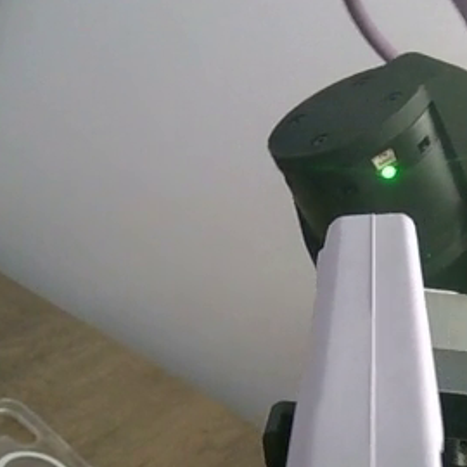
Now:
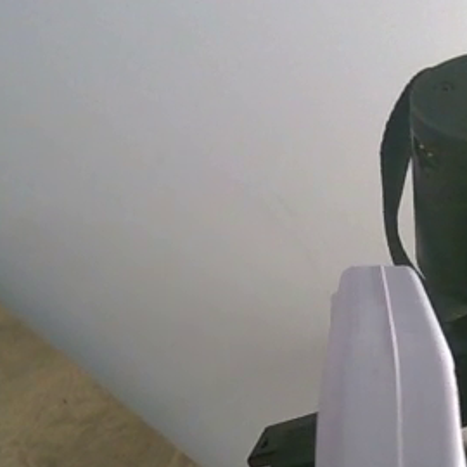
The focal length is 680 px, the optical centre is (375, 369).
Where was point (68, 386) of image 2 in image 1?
[207, 418]
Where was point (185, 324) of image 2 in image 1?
[303, 345]
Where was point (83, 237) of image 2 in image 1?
[201, 283]
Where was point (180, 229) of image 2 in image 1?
[283, 257]
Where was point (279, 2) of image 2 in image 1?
[334, 26]
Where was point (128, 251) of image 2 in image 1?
[241, 287]
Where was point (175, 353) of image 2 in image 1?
[299, 374]
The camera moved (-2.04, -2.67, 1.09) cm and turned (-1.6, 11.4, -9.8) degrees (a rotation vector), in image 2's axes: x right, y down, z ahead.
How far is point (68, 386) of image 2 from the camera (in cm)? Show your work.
Match in image 1: (207, 418)
Lens distortion: small
Corrected for the turn = (207, 418) rotated by (1.6, -11.4, 9.8) degrees = (50, 358)
Disparity in y = 358 - 386 = -28 px
Pixels from centre = 358 - 369 = -11 px
Depth = (focal length * move down - pixels from centre * move ahead) / disparity = (680 * (-2.67) - (-11) * 1.09) / (-28) = (-1815.6 - (-11.99)) / (-28) = -1803.61 / (-28) = 64.4 cm
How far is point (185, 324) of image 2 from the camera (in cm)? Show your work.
Match in image 1: (303, 345)
Lens distortion: small
Corrected for the turn = (303, 345) rotated by (1.6, -11.4, 9.8) degrees = (169, 300)
Disparity in y = 300 - 324 = -24 px
Pixels from centre = 300 - 369 = -69 px
Depth = (focal length * move down - pixels from centre * move ahead) / disparity = (680 * (-2.67) - (-69) * 1.09) / (-24) = (-1815.6 - (-75.21)) / (-24) = -1740.39 / (-24) = 72.5 cm
